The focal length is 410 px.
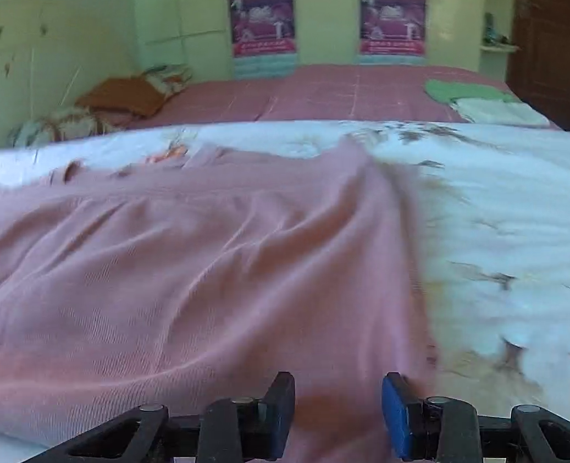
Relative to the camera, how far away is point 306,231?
0.235 metres

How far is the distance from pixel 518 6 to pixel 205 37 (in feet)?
6.655

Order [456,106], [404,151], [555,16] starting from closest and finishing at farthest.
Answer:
[404,151] → [456,106] → [555,16]

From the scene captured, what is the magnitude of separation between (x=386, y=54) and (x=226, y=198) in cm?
224.8

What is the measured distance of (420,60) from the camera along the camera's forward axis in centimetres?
220.1

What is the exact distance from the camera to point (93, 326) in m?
0.209

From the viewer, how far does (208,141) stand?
0.419 metres

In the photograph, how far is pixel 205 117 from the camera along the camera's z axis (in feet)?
4.969

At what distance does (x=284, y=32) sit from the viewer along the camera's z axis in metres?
2.215

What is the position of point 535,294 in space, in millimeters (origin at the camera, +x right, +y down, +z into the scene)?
(135, 31, 194)

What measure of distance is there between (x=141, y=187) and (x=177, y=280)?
149 mm

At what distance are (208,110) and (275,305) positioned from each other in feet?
4.991

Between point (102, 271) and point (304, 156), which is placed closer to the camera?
point (102, 271)

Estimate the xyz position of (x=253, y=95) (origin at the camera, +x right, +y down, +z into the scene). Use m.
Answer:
(-0.143, -0.572, 1.676)

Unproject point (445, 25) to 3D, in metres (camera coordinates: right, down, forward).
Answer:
(0.871, -1.223, 2.057)

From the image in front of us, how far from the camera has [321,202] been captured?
0.868 ft

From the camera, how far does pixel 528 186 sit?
0.287 meters

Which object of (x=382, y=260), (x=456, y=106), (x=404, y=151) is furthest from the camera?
(x=456, y=106)

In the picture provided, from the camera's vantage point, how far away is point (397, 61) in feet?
7.309

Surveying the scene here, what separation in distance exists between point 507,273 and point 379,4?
90.35 inches

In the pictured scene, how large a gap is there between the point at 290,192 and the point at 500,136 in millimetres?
243

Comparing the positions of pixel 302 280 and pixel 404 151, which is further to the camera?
pixel 404 151

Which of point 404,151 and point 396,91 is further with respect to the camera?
point 396,91
